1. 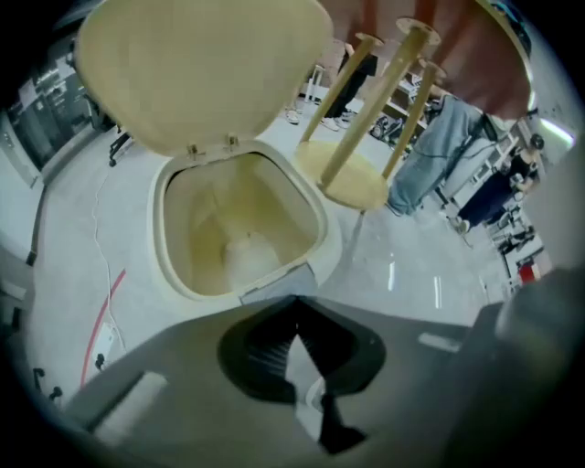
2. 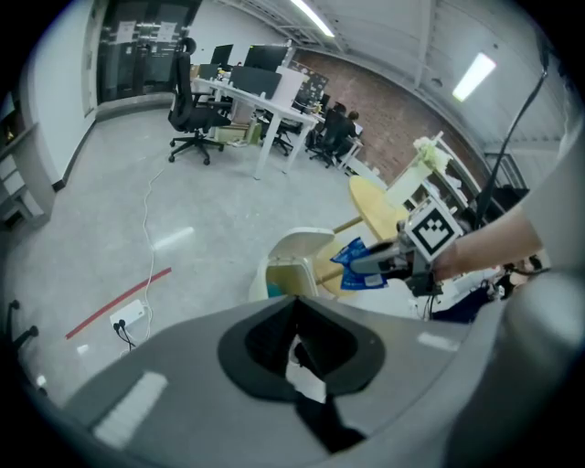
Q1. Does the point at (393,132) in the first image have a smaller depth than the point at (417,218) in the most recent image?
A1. No.

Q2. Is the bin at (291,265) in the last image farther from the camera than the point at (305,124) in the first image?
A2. No.

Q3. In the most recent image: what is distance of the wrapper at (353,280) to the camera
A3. ~25.9 cm.

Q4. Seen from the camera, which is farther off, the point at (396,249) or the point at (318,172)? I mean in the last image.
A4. The point at (318,172).

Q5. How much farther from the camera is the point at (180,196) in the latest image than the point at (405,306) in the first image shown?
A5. 40.5 cm.

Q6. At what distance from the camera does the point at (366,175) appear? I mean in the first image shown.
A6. ~46.1 cm.

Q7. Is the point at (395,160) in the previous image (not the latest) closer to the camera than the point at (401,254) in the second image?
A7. No.

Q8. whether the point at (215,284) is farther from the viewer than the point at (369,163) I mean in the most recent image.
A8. No.

